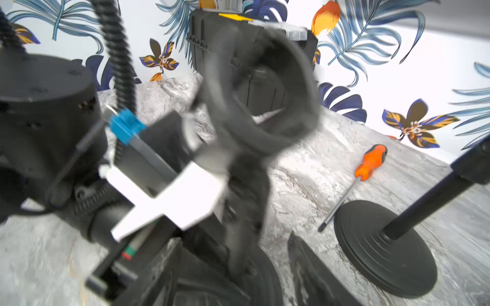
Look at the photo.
[request] The thin black pole at x=416, y=211: left or right of the hand? Reply in plain English.
[reply] My answer: right.
[request] How far forward is the thin black pole at x=416, y=211, measured from the fingertips along where the gripper points? Round it. Reply in plain English.
[reply] 8 cm in the pointing direction.
